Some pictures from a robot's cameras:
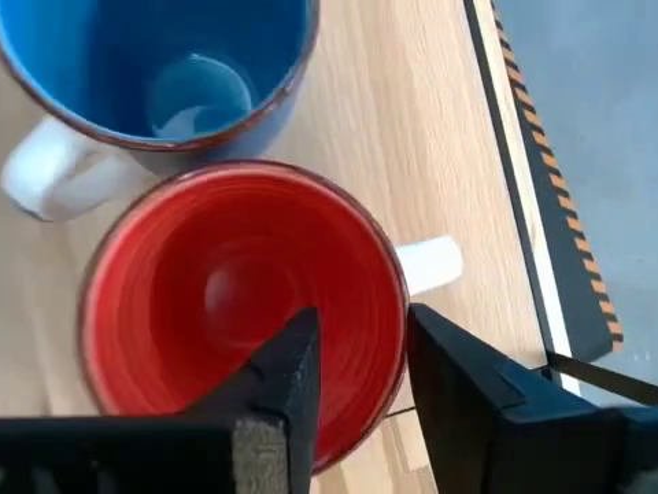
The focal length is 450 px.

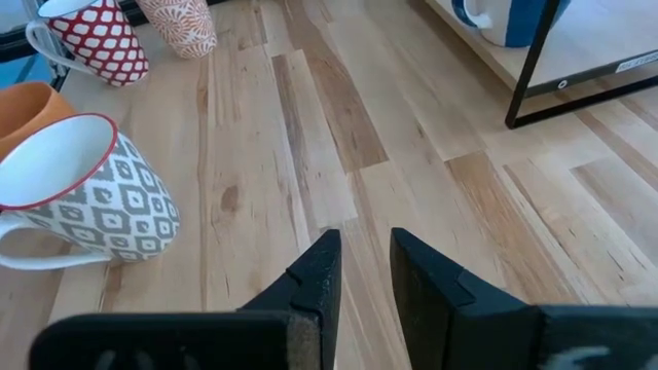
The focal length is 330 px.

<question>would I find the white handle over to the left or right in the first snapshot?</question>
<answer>left</answer>
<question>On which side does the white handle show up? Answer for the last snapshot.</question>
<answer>left</answer>
